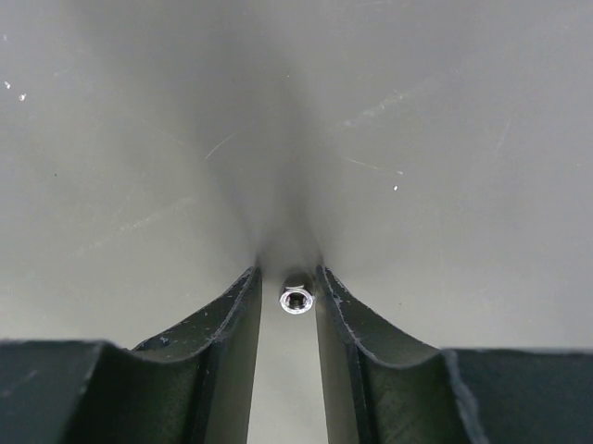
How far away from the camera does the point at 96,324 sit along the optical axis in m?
0.162

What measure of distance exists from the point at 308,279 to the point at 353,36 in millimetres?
90

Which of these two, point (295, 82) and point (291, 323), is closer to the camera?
point (295, 82)

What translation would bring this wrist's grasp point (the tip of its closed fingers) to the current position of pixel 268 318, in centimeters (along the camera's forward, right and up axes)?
(1.0, -0.9, -2.1)

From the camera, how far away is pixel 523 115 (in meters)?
0.120

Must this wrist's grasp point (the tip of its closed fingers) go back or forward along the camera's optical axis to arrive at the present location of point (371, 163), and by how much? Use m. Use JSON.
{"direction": "back", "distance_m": 0.021}

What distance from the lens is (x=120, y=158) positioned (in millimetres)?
128

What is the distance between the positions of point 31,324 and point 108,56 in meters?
0.125

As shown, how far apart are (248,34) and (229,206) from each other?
0.191 ft

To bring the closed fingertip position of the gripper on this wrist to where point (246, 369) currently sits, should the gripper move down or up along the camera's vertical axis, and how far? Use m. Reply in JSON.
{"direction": "down", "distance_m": 0.021}

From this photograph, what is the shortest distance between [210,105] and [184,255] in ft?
0.197

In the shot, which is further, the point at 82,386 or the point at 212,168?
the point at 212,168

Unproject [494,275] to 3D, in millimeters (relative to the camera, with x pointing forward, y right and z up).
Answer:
(148, 81, -21)

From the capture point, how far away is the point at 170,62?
114 mm

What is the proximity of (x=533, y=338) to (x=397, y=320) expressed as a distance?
0.064 metres

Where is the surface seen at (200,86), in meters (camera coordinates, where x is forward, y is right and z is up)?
(0.117, -0.031, 0.045)

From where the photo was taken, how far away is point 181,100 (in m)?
0.119

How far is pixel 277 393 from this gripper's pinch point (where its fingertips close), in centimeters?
7.1

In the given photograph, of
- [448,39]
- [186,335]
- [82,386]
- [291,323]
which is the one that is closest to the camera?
[82,386]

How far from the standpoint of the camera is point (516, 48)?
0.364 feet

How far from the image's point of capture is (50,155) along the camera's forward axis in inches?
5.03

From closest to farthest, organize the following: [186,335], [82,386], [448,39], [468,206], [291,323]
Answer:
[82,386]
[186,335]
[448,39]
[468,206]
[291,323]

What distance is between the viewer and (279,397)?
181mm

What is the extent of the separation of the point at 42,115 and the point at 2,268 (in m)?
0.072

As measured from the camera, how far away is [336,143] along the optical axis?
0.125 m

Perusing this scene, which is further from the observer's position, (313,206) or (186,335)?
(313,206)

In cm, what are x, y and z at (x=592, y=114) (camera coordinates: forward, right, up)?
(11.9, 9.8, 3.7)
